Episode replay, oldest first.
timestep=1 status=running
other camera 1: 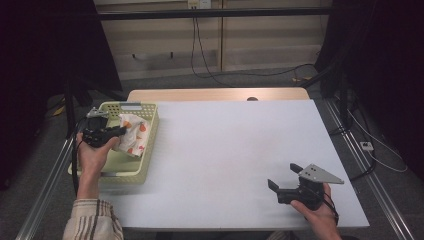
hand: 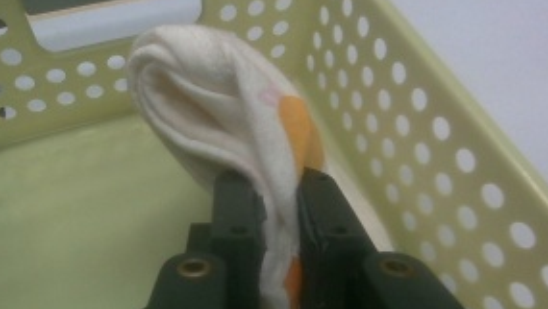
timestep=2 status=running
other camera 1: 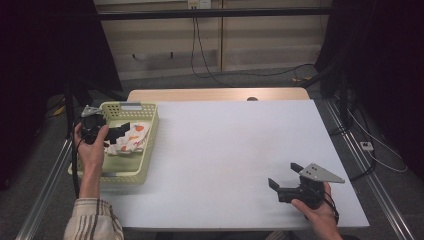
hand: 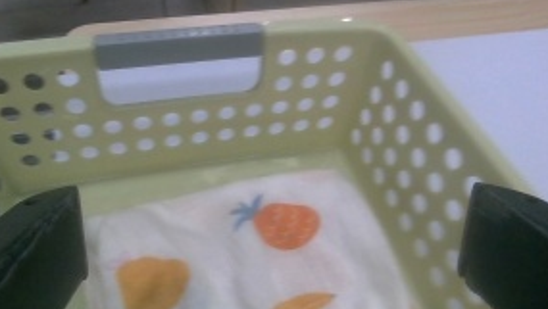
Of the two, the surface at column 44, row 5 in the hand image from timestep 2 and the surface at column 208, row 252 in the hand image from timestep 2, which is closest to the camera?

the surface at column 208, row 252 in the hand image from timestep 2

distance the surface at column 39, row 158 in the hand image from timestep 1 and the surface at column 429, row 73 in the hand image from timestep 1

19.0cm

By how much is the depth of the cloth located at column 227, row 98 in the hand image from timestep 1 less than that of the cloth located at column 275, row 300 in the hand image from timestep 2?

6.0cm

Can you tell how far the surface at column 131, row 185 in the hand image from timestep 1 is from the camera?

20.8cm

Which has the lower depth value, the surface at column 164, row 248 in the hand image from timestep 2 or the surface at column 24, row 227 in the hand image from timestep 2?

the surface at column 24, row 227 in the hand image from timestep 2

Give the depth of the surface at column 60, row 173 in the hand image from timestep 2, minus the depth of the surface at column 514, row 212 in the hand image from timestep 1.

7.4cm

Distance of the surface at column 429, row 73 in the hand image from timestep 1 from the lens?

16.0cm

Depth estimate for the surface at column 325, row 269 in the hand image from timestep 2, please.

18.6cm

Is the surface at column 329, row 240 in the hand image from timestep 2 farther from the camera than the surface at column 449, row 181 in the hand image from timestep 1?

yes

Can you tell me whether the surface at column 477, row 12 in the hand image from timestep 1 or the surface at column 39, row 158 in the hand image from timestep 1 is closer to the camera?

the surface at column 39, row 158 in the hand image from timestep 1

